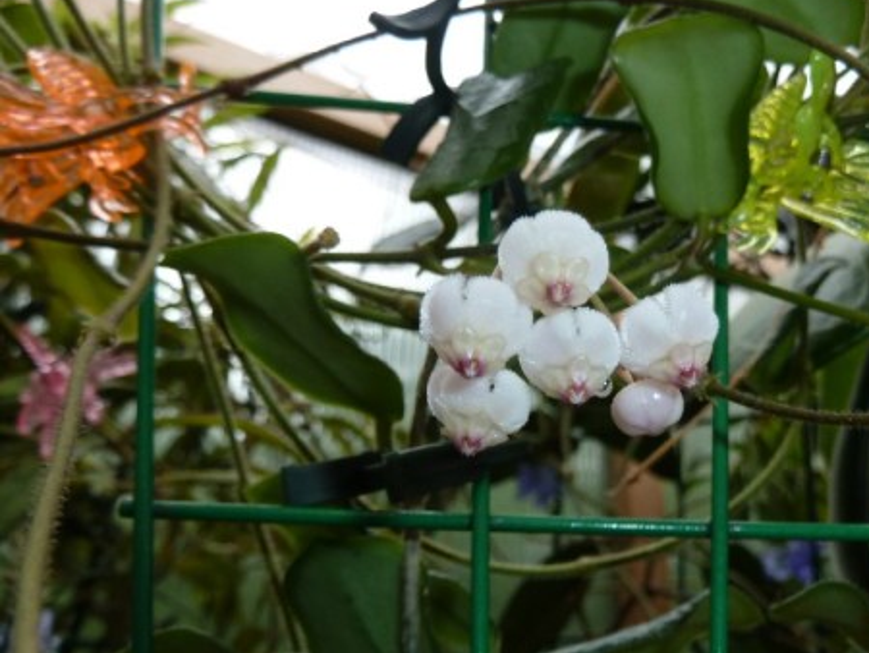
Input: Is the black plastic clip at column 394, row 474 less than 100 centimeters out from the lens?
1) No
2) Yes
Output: 2
